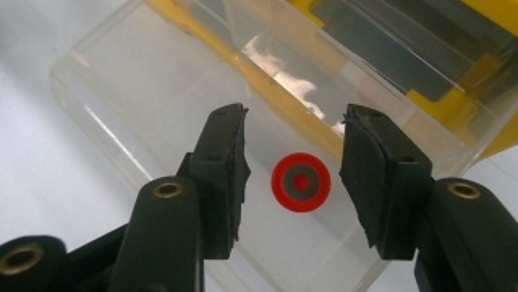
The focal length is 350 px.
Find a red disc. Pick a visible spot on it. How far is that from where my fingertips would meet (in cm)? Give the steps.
Where the fingertips would meet: at (294, 145), depth ≈ 11.2 cm
Red disc: at (301, 180), depth ≈ 17.4 cm
Ahead = object depth − fingertip depth = 17.4 − 11.2 = 6.2 cm
Right of the fingertips ≈ 0.9 cm
Down from the fingertips ≈ 2.1 cm
Distance = √(ahead² + right² + down²) = √(6.2² + 0.9² + 2.1²) = 6.6 cm
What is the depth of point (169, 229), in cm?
6.0
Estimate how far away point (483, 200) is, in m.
0.068
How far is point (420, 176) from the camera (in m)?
0.074
